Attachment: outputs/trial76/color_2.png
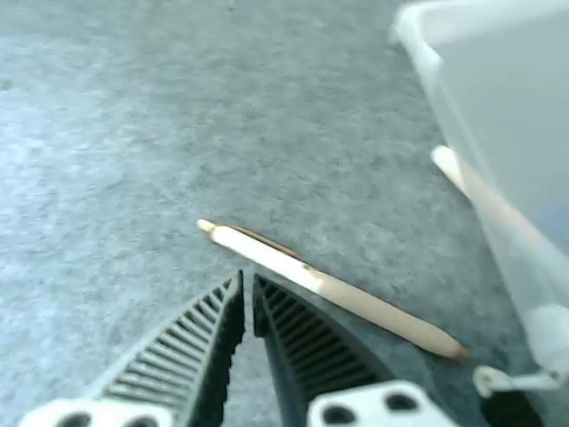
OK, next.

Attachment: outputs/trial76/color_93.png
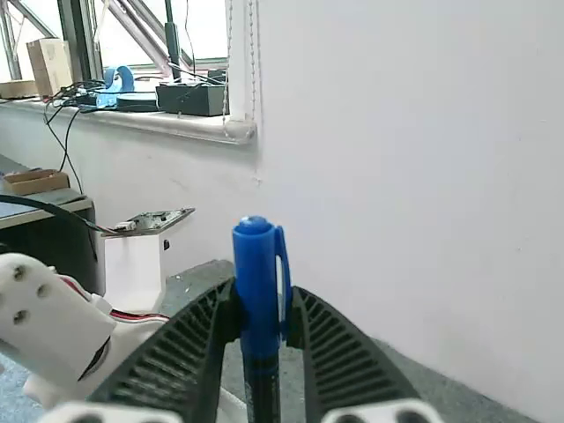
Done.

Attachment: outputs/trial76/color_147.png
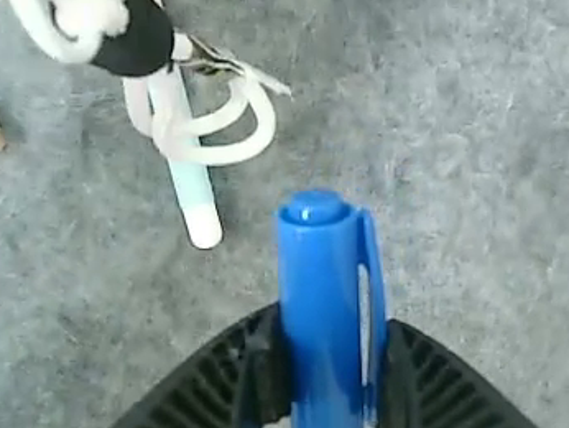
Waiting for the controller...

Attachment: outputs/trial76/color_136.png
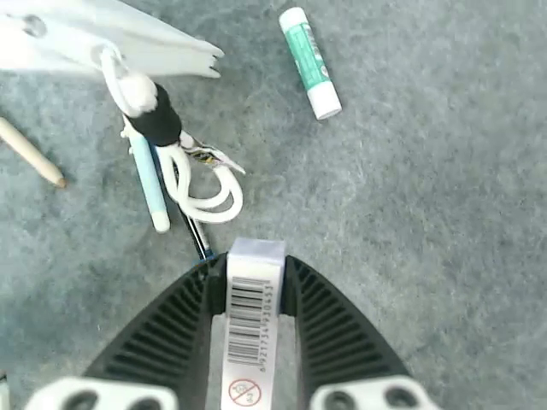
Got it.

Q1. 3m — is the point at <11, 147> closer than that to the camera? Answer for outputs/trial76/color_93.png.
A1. Yes.

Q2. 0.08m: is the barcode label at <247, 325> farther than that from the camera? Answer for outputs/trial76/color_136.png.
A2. Yes.

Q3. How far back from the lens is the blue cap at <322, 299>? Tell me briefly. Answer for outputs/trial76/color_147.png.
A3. It's 0.117m away.

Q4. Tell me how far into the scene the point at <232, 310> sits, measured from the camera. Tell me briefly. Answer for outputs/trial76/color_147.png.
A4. Approximately 0.273m.

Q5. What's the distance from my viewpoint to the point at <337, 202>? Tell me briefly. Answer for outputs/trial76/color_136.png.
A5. Maybe 0.297m.

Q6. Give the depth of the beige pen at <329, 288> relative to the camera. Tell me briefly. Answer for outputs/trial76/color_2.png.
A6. Approximately 0.172m.

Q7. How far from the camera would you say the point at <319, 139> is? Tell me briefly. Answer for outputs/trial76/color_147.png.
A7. I'd estimate 0.265m.

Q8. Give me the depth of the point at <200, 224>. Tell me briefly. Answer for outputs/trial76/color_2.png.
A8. Approximately 0.206m.

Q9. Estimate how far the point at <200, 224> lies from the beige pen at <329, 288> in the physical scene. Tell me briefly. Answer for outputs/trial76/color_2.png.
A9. roughly 0.076m

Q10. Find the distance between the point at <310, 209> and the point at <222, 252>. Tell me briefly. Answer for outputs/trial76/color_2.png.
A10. Estimated: 0.049m.

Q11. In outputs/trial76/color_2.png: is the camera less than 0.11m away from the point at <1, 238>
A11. No.

